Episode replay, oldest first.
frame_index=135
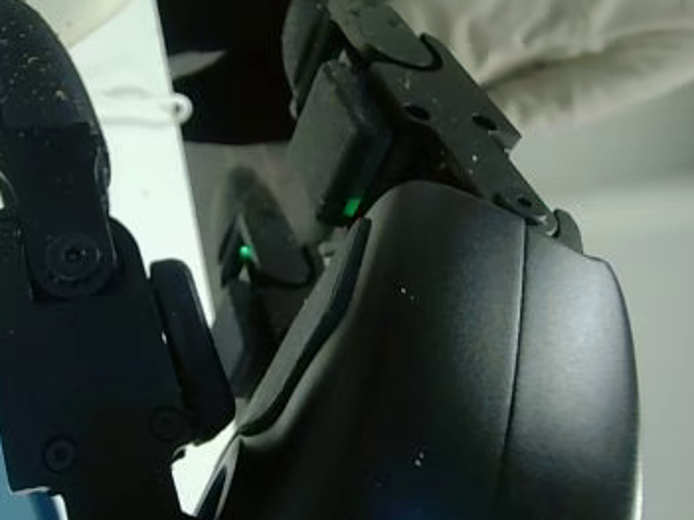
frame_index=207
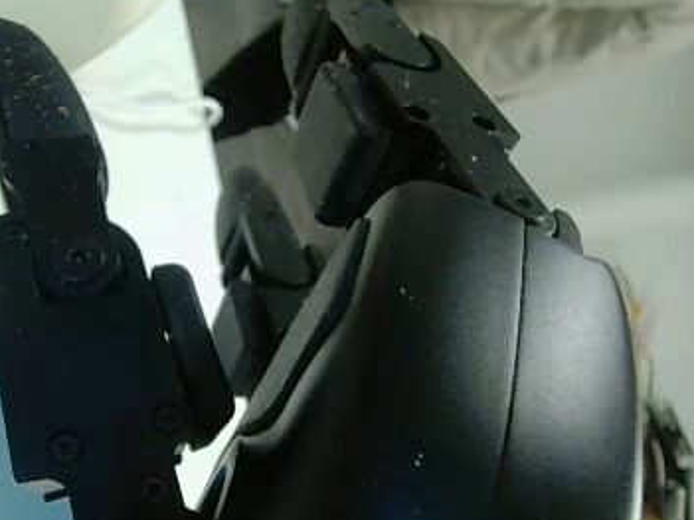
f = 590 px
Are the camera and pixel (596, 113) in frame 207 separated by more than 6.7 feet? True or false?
true
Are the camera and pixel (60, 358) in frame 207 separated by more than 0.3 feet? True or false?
false
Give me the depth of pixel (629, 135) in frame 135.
Roughly 9.2 feet from the viewpoint.
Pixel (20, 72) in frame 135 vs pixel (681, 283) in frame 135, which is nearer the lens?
It's pixel (20, 72) in frame 135.
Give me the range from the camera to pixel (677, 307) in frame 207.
9.2 feet from the camera.
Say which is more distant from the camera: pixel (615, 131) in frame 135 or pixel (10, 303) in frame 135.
Pixel (615, 131) in frame 135, by depth.
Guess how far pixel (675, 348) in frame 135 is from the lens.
The camera is 9.3 feet from pixel (675, 348) in frame 135.
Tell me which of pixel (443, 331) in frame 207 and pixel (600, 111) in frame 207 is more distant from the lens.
Pixel (600, 111) in frame 207 is deeper.
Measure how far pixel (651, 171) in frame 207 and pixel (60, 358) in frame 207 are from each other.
Around 10.3 feet.
